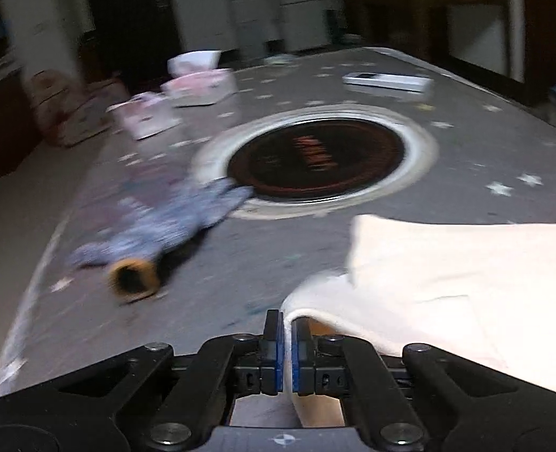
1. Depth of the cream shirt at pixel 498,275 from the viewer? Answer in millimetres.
Depth: 251 millimeters.
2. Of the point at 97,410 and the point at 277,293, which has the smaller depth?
I'd say the point at 97,410.
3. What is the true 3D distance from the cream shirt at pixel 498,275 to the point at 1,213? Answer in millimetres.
Just about 2928 millimeters.
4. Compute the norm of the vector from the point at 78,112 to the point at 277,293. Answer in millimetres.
Around 3329 millimeters, point to point.
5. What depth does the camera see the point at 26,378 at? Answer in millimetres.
262 millimeters, roughly.
